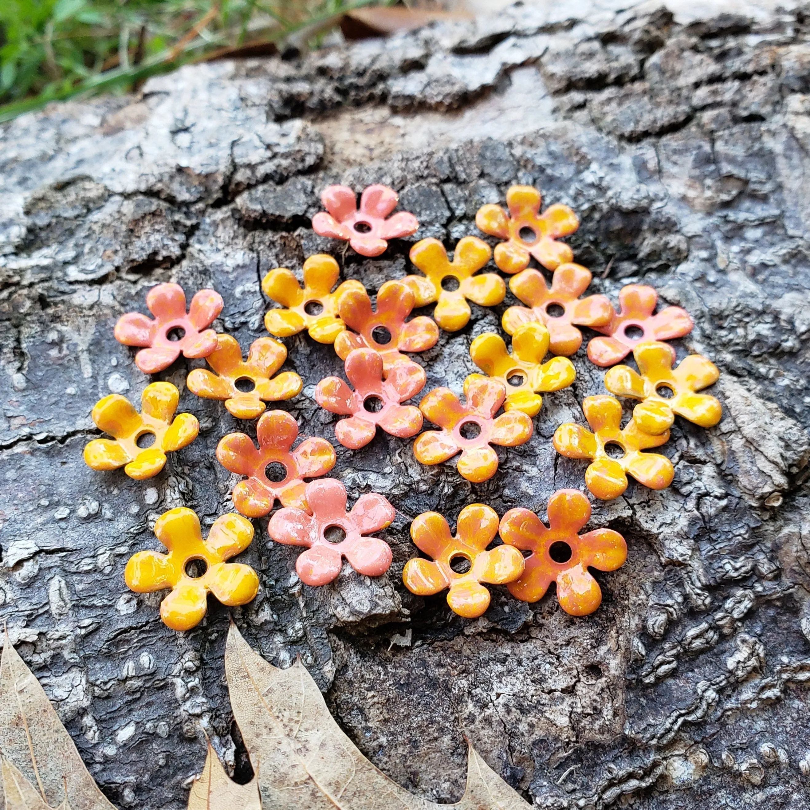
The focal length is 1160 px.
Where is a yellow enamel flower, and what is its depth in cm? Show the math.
Pixel: (139, 430)
Edge pixels: (84, 458), (190, 413)
Span in pixels = √((190 − 84)² + (458 − 413)²) = 115 px
Real span ≈ 1.5 cm
Distance = focal length × real span ÷ span in pixels = 1160 × 1.5 ÷ 115 = 15.1 cm
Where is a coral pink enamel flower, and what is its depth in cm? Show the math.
Pixel: (339, 523)
Edge pixels: (267, 526), (389, 546)
Span in pixels = √((389 − 267)² + (546 − 526)²) = 124 px
Real span ≈ 1.6 cm
Distance = focal length × real span ÷ span in pixels = 1160 × 1.6 ÷ 124 = 15.0 cm
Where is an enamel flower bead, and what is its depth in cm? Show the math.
Pixel: (194, 560)
Edge pixels: (130, 589), (252, 539)
Span in pixels = √((252 − 130)² + (589 − 539)²) = 132 px
Real span ≈ 1.6 cm
Distance = focal length × real span ÷ span in pixels = 1160 × 1.6 ÷ 132 = 14.1 cm
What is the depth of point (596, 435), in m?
0.155
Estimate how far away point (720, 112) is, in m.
0.181
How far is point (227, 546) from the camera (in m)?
0.145
